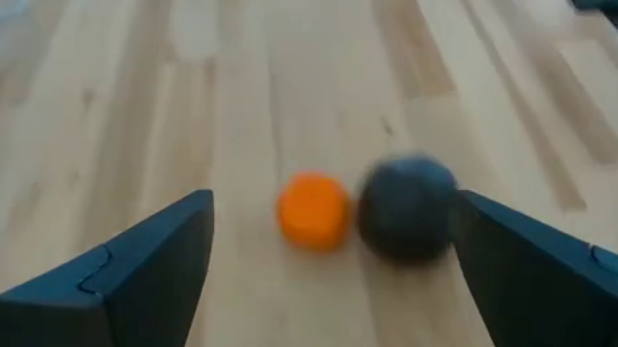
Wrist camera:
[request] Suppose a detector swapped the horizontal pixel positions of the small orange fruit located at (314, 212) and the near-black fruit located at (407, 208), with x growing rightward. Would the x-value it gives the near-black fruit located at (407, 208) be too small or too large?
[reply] Too small
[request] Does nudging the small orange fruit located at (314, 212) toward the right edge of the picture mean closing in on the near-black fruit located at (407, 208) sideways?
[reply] Yes
